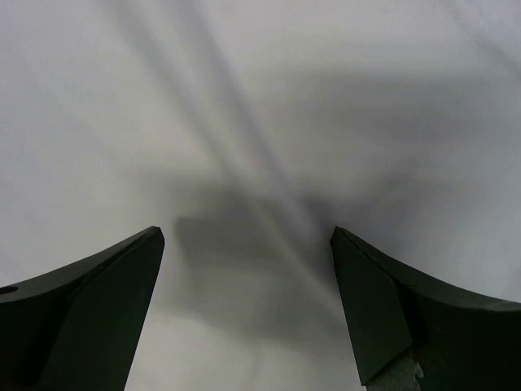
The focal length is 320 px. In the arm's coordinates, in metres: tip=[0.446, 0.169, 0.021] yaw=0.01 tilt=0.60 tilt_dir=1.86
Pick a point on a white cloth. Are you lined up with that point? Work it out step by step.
White cloth: at (248, 126)
Spot straight below the gripper: (249, 231)
Gap right in the picture ≈ 0.000 m
Gap up in the picture ≈ 0.050 m
Picture right, in the arm's axes = (cos(yaw), sin(yaw)) = (cos(0.01), sin(0.01)) = (1.000, 0.010)
Picture up, in the arm's axes = (-sin(yaw), cos(yaw)) = (-0.010, 1.000)
Move = gap right · picture right + gap up · picture up = 0.000 · (1.000, 0.010) + 0.050 · (-0.010, 1.000) = (-0.001, 0.050) m
Goal = tip + move = (0.446, 0.169) + (-0.001, 0.050) = (0.445, 0.219) m
Distance to move = √((-0.001)² + 0.050²) = 0.050 m
Lined up (within 0.02 m)? 0.050 ≥ 0.02, so no
